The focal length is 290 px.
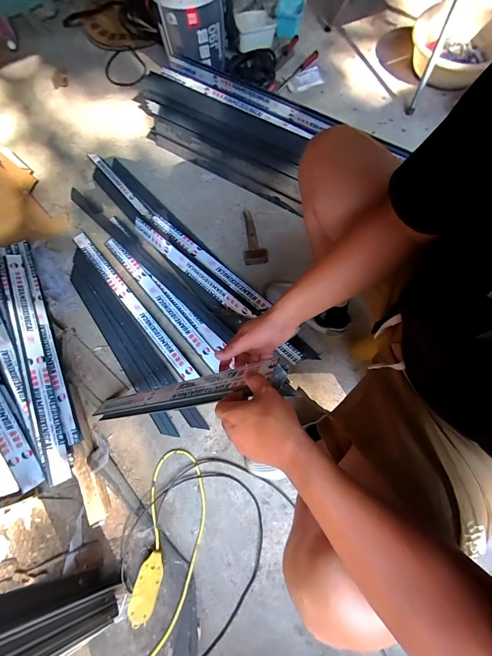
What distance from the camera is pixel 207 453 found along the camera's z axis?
82.1 cm

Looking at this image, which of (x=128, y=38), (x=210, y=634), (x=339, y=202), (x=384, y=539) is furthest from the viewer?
(x=128, y=38)

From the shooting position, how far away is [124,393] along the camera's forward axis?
884 millimetres

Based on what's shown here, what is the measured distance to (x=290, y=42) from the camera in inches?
55.16

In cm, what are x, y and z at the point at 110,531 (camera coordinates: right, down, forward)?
(-36.2, 54.4, 76.8)

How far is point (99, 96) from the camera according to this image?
1417mm

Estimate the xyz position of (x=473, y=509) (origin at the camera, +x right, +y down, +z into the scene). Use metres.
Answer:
(0.280, 0.224, 0.353)

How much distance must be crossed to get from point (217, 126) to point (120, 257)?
61.6 cm

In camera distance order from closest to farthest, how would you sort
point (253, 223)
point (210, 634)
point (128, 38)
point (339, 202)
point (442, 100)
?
point (339, 202), point (210, 634), point (253, 223), point (442, 100), point (128, 38)

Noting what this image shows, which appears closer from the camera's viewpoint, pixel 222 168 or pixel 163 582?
pixel 163 582

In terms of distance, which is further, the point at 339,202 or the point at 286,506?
the point at 286,506

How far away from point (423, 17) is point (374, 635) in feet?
6.695

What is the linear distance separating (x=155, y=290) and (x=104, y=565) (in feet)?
2.536

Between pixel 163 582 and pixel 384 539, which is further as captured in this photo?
pixel 163 582

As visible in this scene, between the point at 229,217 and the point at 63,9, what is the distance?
6.369 ft

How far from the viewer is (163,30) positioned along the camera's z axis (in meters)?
1.178

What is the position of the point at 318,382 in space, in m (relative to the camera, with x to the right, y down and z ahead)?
(0.218, 0.162, 0.862)

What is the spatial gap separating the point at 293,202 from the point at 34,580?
4.518 feet

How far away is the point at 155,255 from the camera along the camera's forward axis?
101.2 cm

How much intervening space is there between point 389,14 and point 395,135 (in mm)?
889

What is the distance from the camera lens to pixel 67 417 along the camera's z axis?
2.635 feet

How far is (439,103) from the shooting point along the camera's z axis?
4.105 ft

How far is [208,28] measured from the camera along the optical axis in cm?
119.6
